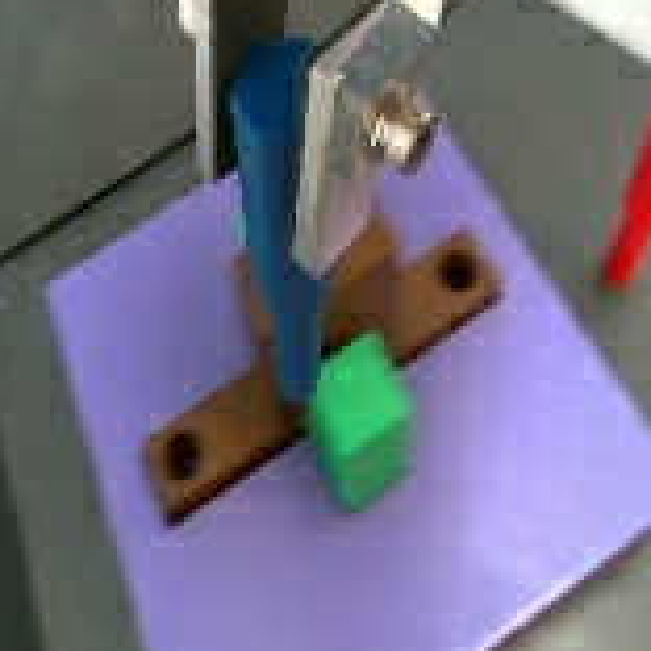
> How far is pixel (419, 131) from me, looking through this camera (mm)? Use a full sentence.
The distance from the camera to pixel (419, 131) comes out to 116mm.
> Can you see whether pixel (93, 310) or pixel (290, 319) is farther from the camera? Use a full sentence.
Comparing pixel (93, 310) with pixel (290, 319), the object at greater depth is pixel (93, 310).
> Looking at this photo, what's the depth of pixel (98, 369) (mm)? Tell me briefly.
Pixel (98, 369) lies at roughly 330mm from the camera.
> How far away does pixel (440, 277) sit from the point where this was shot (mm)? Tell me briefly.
The photo places pixel (440, 277) at a depth of 338mm.
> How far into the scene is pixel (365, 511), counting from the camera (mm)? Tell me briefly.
In this image, the depth of pixel (365, 511) is roughly 298mm.
